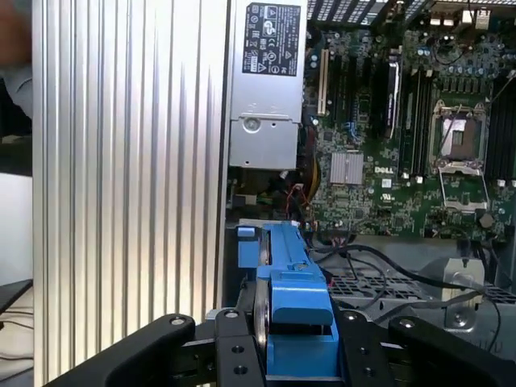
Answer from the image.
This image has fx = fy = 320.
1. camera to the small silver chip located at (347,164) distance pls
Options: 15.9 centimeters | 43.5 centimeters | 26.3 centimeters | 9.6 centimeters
43.5 centimeters
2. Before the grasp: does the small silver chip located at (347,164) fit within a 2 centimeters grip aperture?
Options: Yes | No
No
